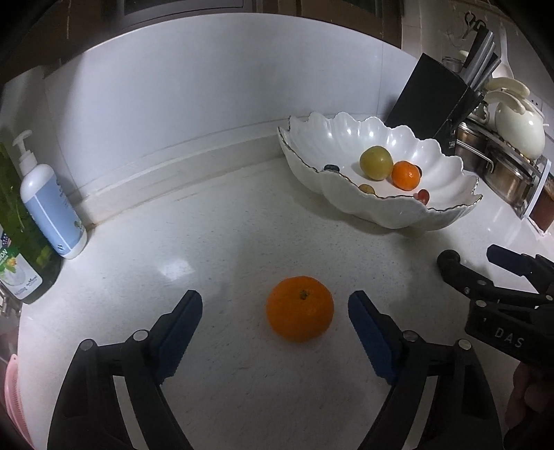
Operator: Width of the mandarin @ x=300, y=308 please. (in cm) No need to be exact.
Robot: A grasp on the mandarin @ x=300, y=308 requires a jaw opening of about 5 centimetres.
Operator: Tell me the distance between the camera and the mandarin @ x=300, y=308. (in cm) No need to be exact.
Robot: The photo places the mandarin @ x=300, y=308 at a depth of 12 centimetres.
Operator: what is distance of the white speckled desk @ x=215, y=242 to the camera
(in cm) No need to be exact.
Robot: Along the camera's viewing axis, the white speckled desk @ x=215, y=242 is 21 centimetres out.
